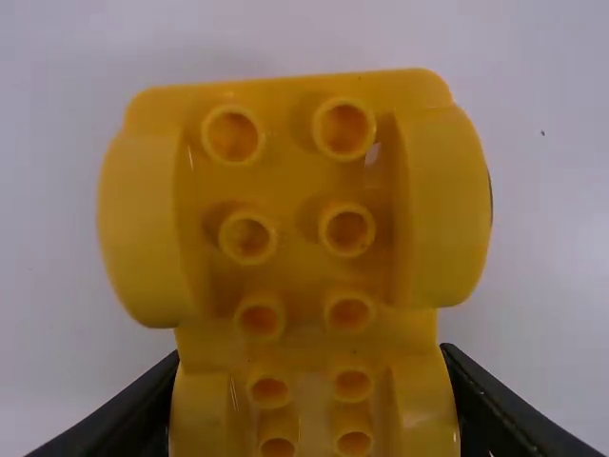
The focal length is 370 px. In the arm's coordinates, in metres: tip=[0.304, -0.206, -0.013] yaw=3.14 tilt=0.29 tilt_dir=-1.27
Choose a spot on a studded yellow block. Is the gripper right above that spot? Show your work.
Studded yellow block: at (292, 223)
Spot straight below the gripper: (314, 367)
Gap right in the image ≈ -0.001 m
Gap up in the image ≈ 0.040 m
Image right, in the arm's axes = (cos(yaw), sin(yaw)) = (cos(3.14), sin(3.14)) = (-1.000, 0.002)
Image up, in the arm's axes = (-sin(yaw), cos(yaw)) = (-0.002, -1.000)
Move = gap right × image right + gap up × image up = -0.001 × (-1.000, 0.002) + 0.040 × (-0.002, -1.000) = (0.001, -0.040) m
Target = tip + move = (0.304, -0.206) + (0.001, -0.040) = (0.305, -0.246) m
Length of the move = √(0.001² + (-0.040)²) = 0.040 m
Lined up (within 0.02 m)? 0.040 ≥ 0.02, so no
